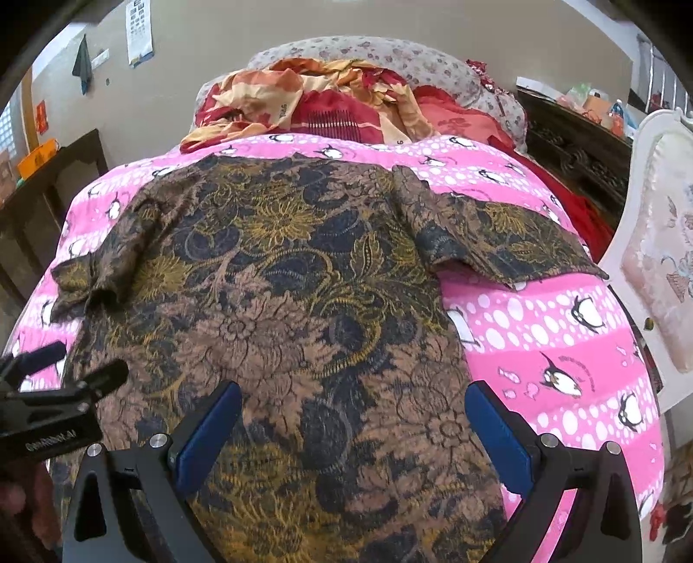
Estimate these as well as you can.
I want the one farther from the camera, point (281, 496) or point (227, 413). Point (281, 496), by depth.
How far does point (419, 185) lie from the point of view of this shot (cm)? 27.2 centimeters from the camera.
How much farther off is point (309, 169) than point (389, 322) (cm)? 11.1 centimeters.
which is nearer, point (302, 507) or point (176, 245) Point (302, 507), it seems.
